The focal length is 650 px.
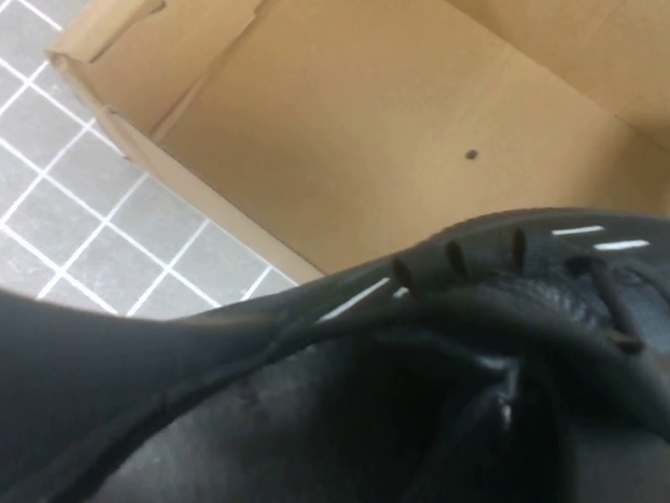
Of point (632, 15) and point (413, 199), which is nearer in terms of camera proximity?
point (632, 15)

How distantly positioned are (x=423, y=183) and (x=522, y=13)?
115mm

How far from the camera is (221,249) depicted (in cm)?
39.4

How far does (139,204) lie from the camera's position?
1.304 feet

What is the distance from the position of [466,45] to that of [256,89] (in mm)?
139

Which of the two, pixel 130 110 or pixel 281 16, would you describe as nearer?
pixel 130 110

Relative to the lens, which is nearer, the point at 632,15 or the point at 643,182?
the point at 632,15

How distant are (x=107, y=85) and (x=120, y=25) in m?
0.03

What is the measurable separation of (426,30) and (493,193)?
0.12m

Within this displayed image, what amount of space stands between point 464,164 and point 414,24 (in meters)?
0.10

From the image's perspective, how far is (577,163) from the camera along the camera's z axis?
0.41 metres

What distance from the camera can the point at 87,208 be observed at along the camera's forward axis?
396mm

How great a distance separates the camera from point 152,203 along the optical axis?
15.67 inches

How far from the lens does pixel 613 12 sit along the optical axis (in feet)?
1.15

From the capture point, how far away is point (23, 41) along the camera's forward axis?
41.7 cm

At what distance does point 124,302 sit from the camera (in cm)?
38.5

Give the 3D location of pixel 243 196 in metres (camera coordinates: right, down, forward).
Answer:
(-0.056, -0.034, 0.399)

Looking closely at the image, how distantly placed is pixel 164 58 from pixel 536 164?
0.23m

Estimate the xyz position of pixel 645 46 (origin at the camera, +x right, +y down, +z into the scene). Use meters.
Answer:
(0.167, -0.110, 0.354)

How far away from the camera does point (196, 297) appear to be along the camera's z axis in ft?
1.27

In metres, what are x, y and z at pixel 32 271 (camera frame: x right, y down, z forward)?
(-0.180, 0.012, 0.386)
